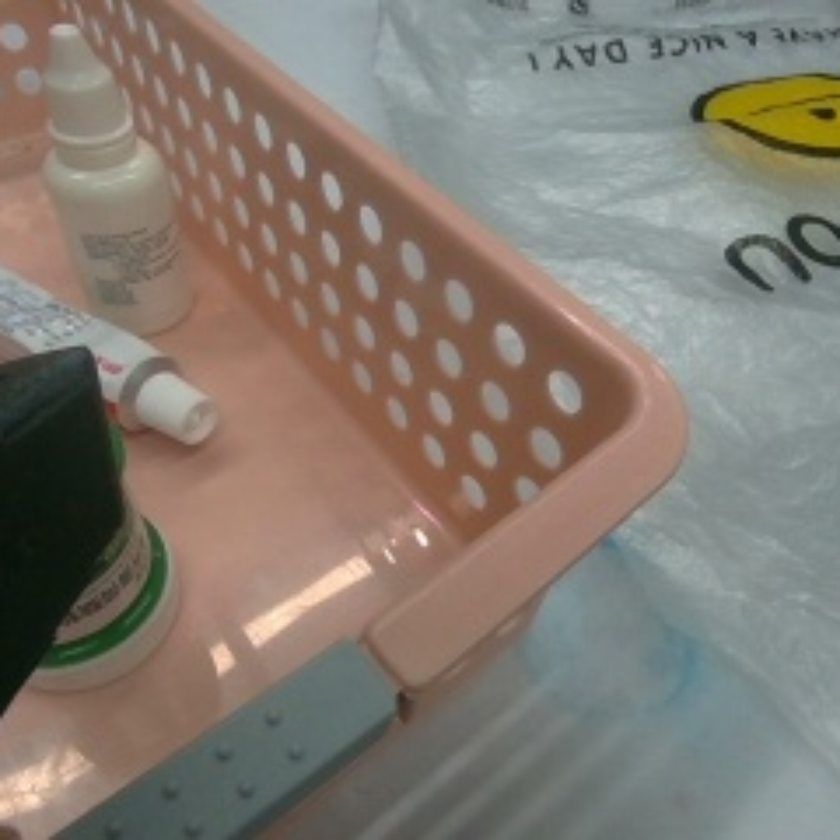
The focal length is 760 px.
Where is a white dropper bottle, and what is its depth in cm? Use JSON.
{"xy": [103, 166], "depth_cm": 19.3}
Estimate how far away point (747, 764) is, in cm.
16.7
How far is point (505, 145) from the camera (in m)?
0.315
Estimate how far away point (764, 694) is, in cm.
17.7
